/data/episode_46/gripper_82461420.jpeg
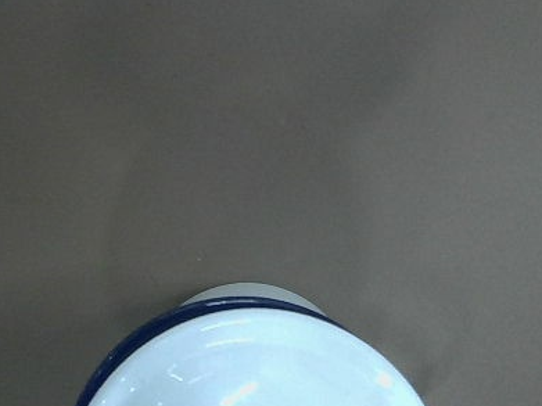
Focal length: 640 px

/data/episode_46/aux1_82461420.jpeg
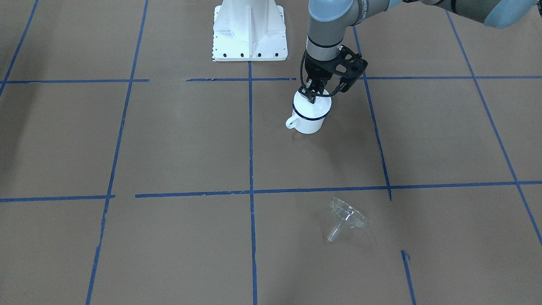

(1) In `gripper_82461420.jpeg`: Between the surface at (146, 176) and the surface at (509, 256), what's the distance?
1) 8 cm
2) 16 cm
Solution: 2)
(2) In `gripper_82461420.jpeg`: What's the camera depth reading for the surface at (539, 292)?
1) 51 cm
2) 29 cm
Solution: 2)
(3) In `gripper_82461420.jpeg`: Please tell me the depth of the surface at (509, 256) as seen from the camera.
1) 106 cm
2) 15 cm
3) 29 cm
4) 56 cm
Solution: 3)
